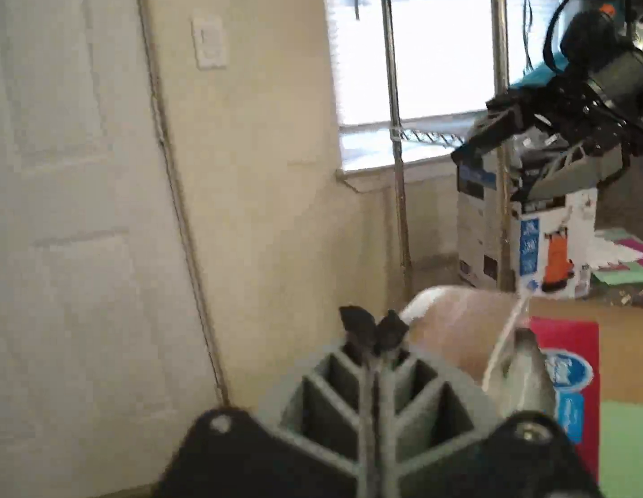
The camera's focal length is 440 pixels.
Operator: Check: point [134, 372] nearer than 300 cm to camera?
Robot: yes
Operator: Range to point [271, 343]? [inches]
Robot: 48.8 in
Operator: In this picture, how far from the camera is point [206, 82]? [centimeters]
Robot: 99.9 cm
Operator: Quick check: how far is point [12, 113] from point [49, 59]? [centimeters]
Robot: 14.8 cm
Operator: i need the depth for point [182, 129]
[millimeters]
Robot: 1019 mm
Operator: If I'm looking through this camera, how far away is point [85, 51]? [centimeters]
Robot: 94.2 cm
